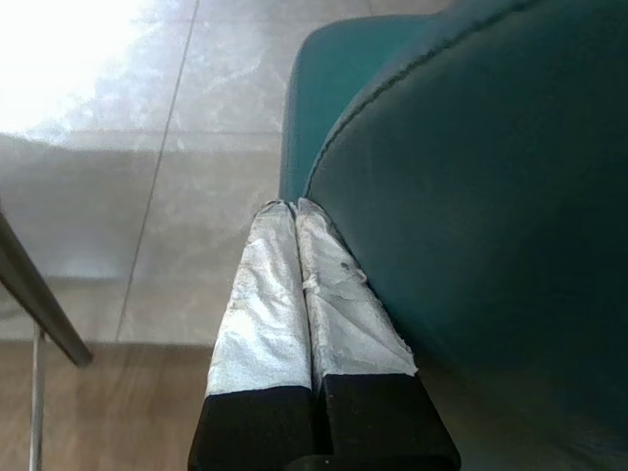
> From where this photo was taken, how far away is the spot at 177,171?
1.149 m
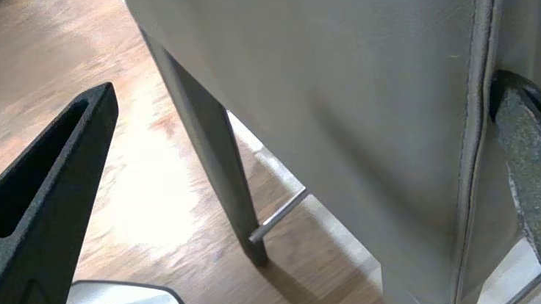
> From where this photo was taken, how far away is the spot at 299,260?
0.821 m
